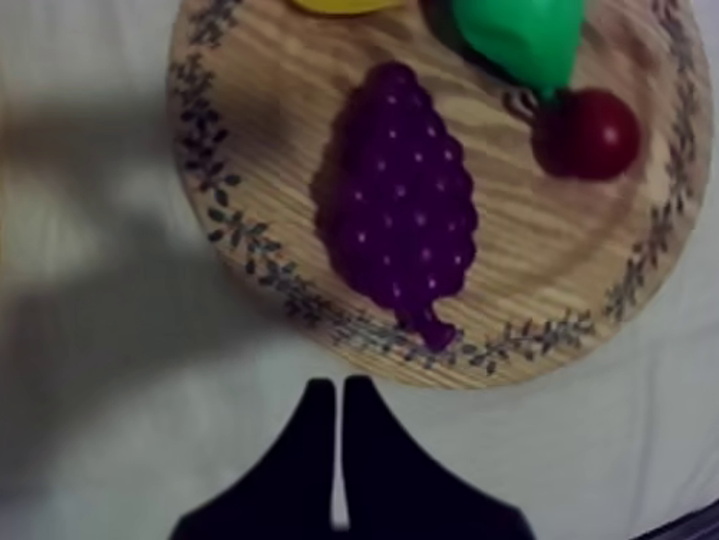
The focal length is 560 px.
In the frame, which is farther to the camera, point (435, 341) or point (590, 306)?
point (590, 306)

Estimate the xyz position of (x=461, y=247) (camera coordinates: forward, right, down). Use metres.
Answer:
(0.255, 0.047, -0.010)

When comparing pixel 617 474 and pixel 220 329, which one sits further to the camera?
pixel 617 474

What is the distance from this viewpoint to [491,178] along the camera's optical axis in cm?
29.8

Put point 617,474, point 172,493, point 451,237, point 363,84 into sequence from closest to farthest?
point 451,237 < point 363,84 < point 172,493 < point 617,474

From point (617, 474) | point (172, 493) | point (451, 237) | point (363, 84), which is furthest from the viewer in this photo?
point (617, 474)

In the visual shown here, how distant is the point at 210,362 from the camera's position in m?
0.30

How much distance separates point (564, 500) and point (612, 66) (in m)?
0.29

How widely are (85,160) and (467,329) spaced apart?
0.23 meters

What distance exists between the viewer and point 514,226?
1.000ft

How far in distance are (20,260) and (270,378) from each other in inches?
6.32

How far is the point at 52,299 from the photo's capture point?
0.28 metres

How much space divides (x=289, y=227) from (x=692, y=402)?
0.32m

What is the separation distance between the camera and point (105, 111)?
268 millimetres

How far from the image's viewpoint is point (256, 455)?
0.31 meters

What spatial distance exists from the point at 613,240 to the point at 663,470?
19.3 cm

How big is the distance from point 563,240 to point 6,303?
32.8 cm

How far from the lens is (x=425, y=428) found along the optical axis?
32.0cm

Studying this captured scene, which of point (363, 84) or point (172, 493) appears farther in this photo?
point (172, 493)

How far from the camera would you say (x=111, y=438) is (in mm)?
299

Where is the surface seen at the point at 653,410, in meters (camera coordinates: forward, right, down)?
(0.344, 0.209, 0.097)

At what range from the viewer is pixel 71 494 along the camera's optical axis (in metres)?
0.30

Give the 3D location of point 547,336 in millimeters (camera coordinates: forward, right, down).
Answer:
(310, 110, 39)
